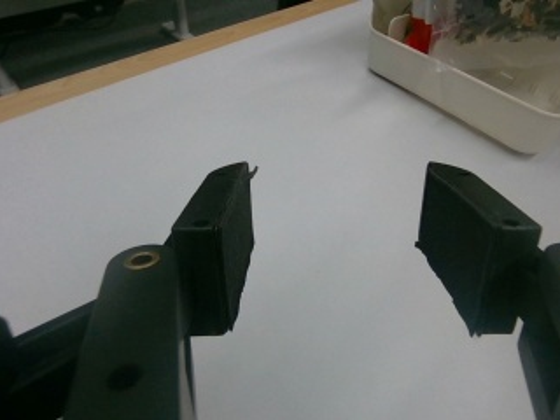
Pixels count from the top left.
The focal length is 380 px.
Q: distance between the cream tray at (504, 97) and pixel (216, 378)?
319 mm.
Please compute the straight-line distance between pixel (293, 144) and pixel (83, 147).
176 mm.
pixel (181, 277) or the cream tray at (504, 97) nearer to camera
Pixel (181, 277).
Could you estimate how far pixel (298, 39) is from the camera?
482 mm.
